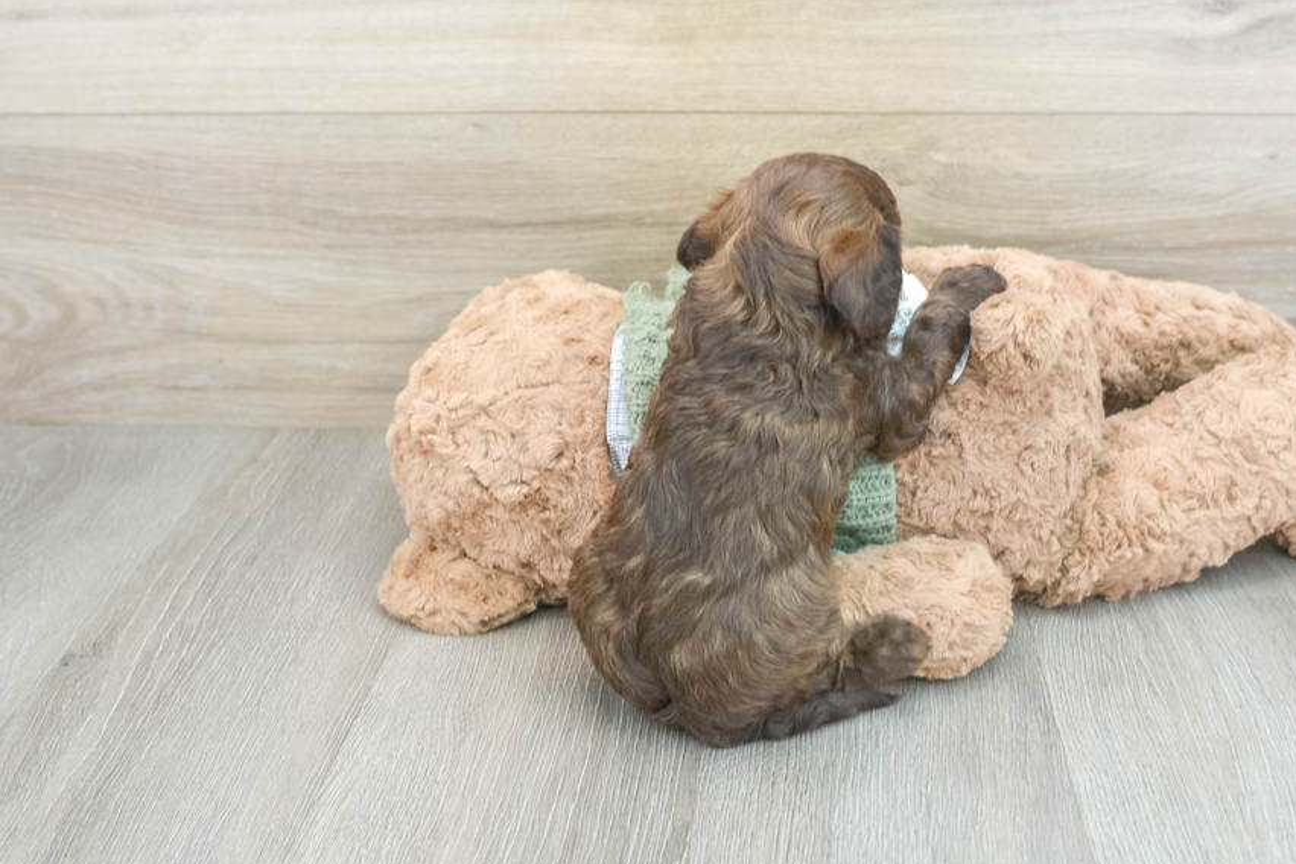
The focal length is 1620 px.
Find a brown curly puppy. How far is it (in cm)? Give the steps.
Position in the image: (765, 460)
Edges: (697, 733), (843, 158)
Size in pixels = sqrt((843 - 697)**2 + (733 - 158)**2) = 593 px
True size ~ 25.3 cm
Depth = focal length * true size / size in pixels = 1620 * 25.3 / 593 = 69.1 cm
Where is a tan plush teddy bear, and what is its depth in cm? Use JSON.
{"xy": [987, 484], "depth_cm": 75.7}
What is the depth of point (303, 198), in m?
0.90
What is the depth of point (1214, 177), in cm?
86.0
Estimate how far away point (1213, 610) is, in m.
0.79
